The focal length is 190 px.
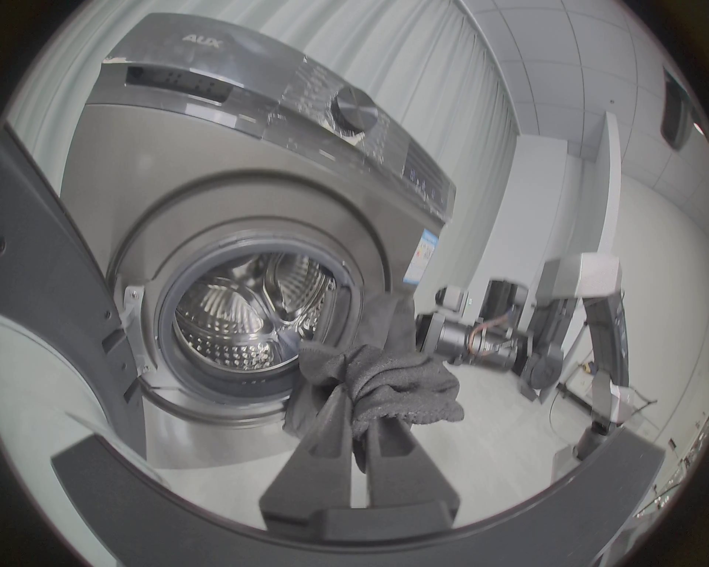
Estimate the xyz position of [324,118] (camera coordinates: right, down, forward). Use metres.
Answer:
(-0.032, -0.178, 0.167)

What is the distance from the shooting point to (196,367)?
0.839ft

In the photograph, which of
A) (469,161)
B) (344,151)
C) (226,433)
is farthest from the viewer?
(469,161)

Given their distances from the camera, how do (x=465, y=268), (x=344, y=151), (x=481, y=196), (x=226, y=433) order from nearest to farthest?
(x=344, y=151)
(x=226, y=433)
(x=481, y=196)
(x=465, y=268)

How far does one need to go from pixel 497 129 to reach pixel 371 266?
235.9 cm

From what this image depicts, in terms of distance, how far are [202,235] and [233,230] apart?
0.035 m

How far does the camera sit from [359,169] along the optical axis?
22.4 centimetres

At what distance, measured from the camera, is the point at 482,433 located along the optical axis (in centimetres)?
71.8

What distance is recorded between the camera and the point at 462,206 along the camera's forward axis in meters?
1.405

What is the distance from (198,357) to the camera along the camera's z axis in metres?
0.269

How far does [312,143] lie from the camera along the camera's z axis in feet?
0.588

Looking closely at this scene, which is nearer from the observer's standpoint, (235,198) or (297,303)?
(235,198)

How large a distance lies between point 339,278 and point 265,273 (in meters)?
0.314

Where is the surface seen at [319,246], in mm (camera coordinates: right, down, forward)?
(-46, -49, 253)

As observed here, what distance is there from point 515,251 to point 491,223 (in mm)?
443

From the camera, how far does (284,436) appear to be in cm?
38.8

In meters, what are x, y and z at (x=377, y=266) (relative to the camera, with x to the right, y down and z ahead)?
(0.041, -0.027, 0.329)

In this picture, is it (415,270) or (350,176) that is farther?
(415,270)

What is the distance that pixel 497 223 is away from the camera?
199.0 cm

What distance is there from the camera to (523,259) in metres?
1.783

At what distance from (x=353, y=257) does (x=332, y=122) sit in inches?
7.35

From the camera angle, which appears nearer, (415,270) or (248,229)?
(248,229)

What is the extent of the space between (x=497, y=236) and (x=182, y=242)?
273.2 centimetres
